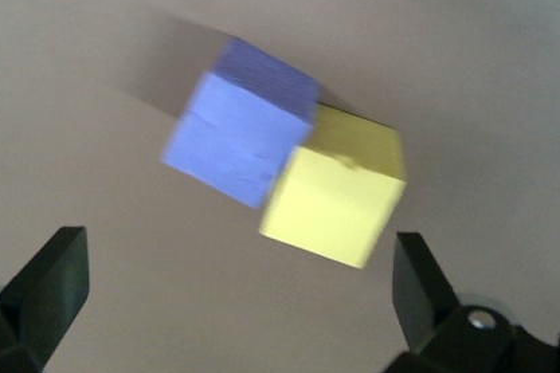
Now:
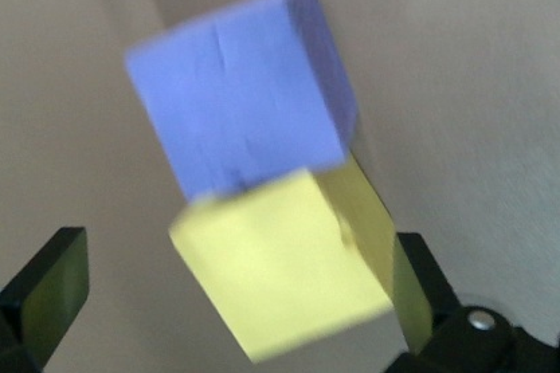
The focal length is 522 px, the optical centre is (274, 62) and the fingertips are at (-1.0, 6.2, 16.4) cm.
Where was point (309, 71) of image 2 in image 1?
[260, 99]
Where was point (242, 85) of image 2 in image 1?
[230, 129]
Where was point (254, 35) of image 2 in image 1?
[216, 100]
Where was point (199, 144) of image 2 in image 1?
[235, 175]
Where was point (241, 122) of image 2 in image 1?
[246, 147]
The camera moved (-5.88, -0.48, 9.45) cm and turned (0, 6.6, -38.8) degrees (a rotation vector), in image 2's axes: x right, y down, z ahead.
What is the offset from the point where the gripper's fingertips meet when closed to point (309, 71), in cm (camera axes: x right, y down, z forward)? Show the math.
In image 1: (260, 99)
Lens distortion: small
Corrected for the turn = (260, 99) rotated by (0, -6.6, 38.8) degrees = (183, 63)
Parallax in x = 183 - 309 = -126 px
Pixels from centre = 183 - 274 = -91 px
Depth = (focal length * move right - pixels from centre * move ahead) / parallax = (522 * (-5.88) - (-91) * 9.45) / (-126) = (-3069.36 - (-859.95)) / (-126) = -2209.41 / (-126) = 17.5 cm
Right of the camera = (x - centre x) * depth / focal length = (309 - 274) * 17.5 / 522 = 1.2 cm
Down from the camera = (y - centre y) * depth / focal length = (71 - 62) * 17.5 / 522 = 0.3 cm
Offset = (right, down, depth) - fingertips = (1.2, 0.3, 17.5) - (-1.0, 6.2, 16.4) = (2.2, -5.9, 1.1) cm
Between the fingers? no
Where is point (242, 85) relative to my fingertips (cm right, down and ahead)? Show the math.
In image 1: (230, 129)
Lens distortion: small
Corrected for the turn = (230, 129) rotated by (0, -6.6, 38.8) degrees = (140, 67)
Parallax in x = 140 - 242 = -102 px
Pixels from centre = 140 - 274 = -134 px
Depth = (focal length * move right - pixels from centre * move ahead) / parallax = (522 * (-5.88) - (-134) * 9.45) / (-102) = (-3069.36 - (-1266.3)) / (-102) = -1803.06 / (-102) = 17.7 cm
Right of the camera = (x - centre x) * depth / focal length = (242 - 274) * 17.7 / 522 = -1.1 cm
Down from the camera = (y - centre y) * depth / focal length = (85 - 62) * 17.7 / 522 = 0.8 cm
Offset = (right, down, depth) - fingertips = (-1.1, 0.8, 17.7) - (-1.0, 6.2, 16.4) = (-0.1, -5.4, 1.3) cm
Between the fingers? no
